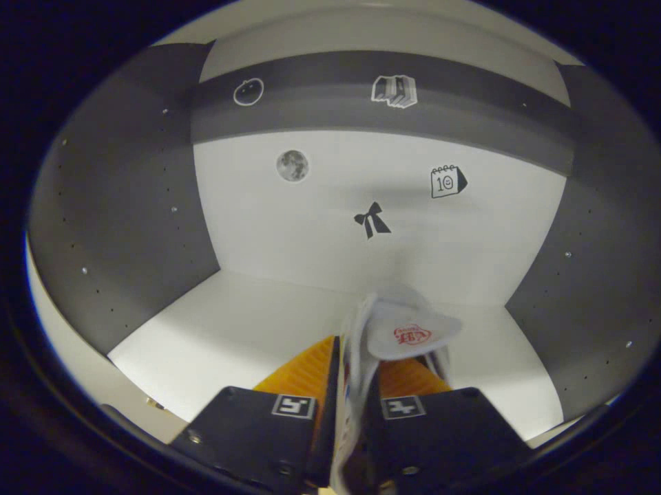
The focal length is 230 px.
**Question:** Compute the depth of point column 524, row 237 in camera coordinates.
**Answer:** Approximately 19.8 cm.

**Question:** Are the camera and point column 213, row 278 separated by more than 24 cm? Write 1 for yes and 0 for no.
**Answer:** 1

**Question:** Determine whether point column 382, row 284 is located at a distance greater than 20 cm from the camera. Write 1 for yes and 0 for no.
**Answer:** 1

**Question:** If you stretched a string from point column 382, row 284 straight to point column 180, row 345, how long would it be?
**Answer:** Approximately 27.8 cm.

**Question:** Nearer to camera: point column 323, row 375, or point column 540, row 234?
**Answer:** Point column 323, row 375.

